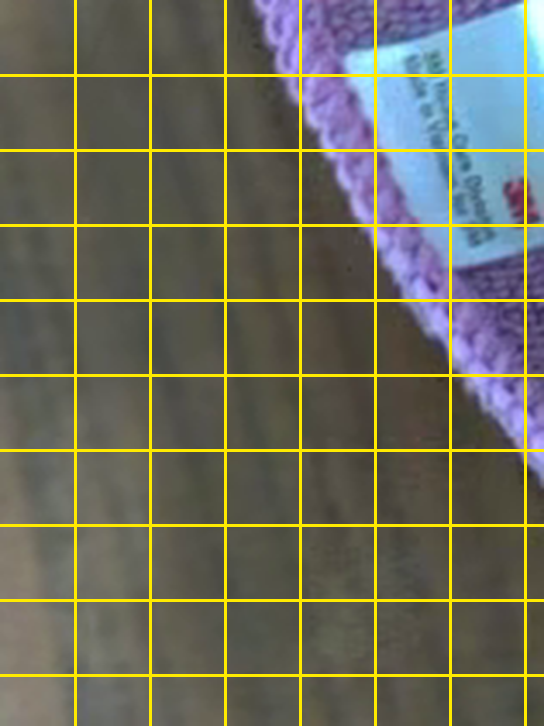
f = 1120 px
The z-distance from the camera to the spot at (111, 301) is 11 centimeters.
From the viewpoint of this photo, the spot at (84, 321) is 11 centimeters away.
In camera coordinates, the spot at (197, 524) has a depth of 10 centimeters.
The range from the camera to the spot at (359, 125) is 10 centimeters.
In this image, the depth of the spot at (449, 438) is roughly 10 centimeters.
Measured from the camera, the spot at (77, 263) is 11 centimeters away.
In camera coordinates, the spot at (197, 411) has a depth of 10 centimeters.
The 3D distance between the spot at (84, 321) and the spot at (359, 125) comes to 3 centimeters.
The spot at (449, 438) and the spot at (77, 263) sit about 4 centimeters from each other.
